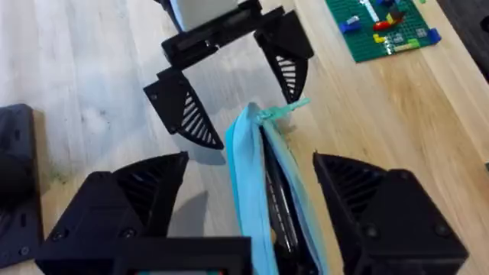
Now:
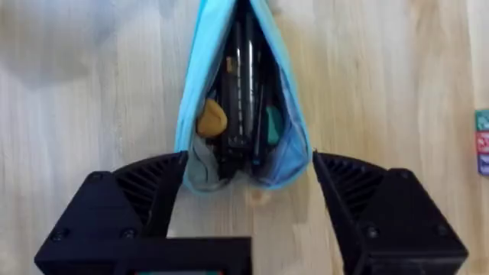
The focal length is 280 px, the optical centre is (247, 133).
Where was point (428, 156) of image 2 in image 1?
[461, 218]
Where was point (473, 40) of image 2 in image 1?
[456, 104]
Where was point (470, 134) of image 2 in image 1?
out of view
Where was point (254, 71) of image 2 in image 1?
[284, 186]
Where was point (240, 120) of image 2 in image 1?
[284, 232]
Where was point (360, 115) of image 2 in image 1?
hidden
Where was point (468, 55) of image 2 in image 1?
[458, 118]
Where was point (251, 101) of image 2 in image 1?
[289, 212]
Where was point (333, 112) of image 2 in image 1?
hidden
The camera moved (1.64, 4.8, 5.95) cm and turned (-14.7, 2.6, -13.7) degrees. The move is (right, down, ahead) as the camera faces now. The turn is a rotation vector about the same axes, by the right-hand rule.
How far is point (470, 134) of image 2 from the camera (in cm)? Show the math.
Match in image 1: out of view, so can't triangulate
Depth by eye ≈ 38.1 cm
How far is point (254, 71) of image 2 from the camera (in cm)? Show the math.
Match in image 1: (284, 186)
Lens distortion: small
Corrected for the turn = (284, 186) rotated by (14.7, -2.6, 13.7) degrees = (266, 120)
Shift in y = 120 − 71 = 49 px
Pixels from centre = 120 − 133 = -13 px
Depth = (focal length × move down − pixels from centre × move ahead) / shift = (280 × 4.8 − (-13) × 5.95) / 49 = (1344 − (-77.35)) / 49 = 1421.35 / 49 = 29.0 cm
